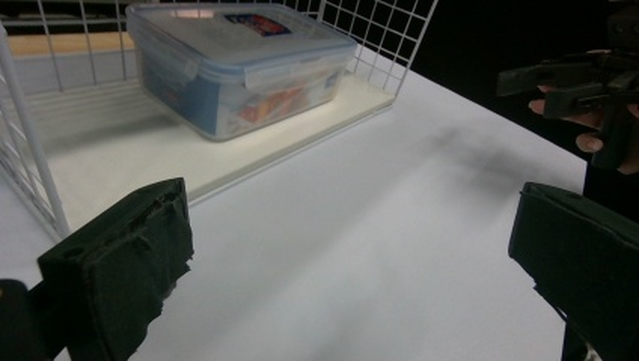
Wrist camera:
Check whether the spot at x=573, y=60 lies at a greater depth than the spot at x=359, y=84. Yes or no?
No.
the spot at x=440, y=116 further than 800 mm from cam
Yes or no?
No.
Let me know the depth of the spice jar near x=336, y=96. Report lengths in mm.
This image doesn't seem to have a spice jar in it.
